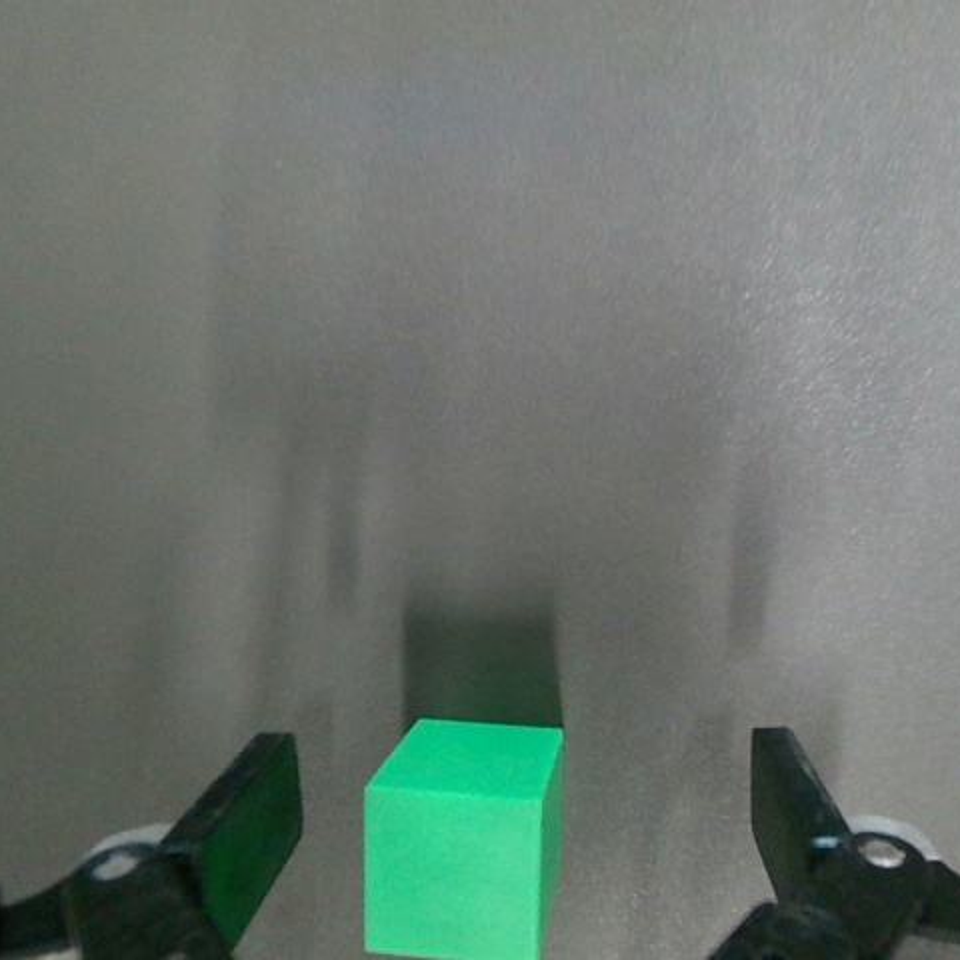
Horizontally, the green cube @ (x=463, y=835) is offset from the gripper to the left.
